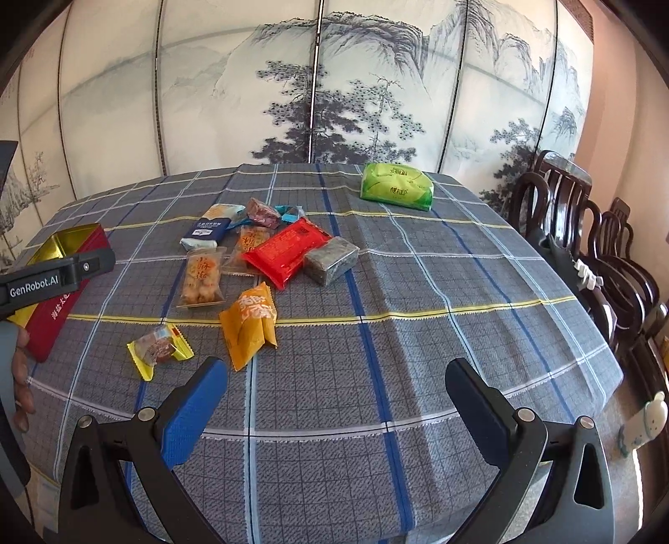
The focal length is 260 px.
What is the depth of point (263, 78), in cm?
54.2
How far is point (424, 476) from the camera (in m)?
0.143
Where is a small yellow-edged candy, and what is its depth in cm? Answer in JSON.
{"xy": [159, 346], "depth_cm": 18.2}
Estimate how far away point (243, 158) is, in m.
0.708
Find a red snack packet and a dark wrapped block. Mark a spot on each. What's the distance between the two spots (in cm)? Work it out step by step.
Red snack packet: pixel (287, 249), depth ≈ 29.8 cm
Dark wrapped block: pixel (331, 260), depth ≈ 28.0 cm
Offset across the image ≈ 5.5 cm
Depth offset = 29.8 − 28.0 = 1.8 cm
Straight-line distance = √(offset across the image² + depth offset²) = √(5.5² + 1.8²) = 5.8 cm
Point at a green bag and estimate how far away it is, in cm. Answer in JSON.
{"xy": [397, 186], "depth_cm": 43.8}
